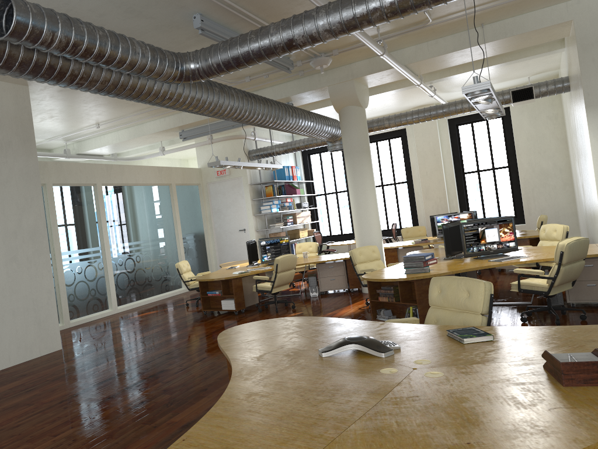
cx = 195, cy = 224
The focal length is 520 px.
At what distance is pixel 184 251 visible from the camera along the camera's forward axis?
48.1 feet

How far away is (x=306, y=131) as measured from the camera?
1047cm

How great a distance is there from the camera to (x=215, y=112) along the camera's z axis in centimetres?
757

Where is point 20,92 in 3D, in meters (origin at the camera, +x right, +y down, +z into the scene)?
(-2.89, -2.19, 8.56)

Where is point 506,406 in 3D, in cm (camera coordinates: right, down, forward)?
(139, 81, 232)

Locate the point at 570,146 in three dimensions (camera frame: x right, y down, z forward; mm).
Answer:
(9133, -1900, 12622)

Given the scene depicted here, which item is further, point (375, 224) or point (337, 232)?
point (337, 232)

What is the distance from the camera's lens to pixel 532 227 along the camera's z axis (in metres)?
14.2

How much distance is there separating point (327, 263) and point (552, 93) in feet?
18.6

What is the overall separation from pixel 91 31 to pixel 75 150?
976 cm

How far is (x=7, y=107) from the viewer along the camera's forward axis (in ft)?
27.3

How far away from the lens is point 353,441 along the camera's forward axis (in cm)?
217

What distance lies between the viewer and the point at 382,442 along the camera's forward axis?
2.12m

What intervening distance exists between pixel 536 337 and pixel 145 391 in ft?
12.5

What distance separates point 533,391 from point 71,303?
9.63 meters

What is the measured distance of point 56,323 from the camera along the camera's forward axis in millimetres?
8646

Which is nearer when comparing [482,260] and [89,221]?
[482,260]

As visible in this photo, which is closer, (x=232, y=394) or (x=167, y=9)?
(x=232, y=394)

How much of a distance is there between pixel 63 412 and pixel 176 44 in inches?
206

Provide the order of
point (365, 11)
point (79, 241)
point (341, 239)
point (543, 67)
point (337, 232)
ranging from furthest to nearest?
point (337, 232), point (341, 239), point (543, 67), point (79, 241), point (365, 11)

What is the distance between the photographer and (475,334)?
3422 mm

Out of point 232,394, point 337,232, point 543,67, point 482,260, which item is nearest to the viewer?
point 232,394

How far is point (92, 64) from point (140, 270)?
8.51 metres
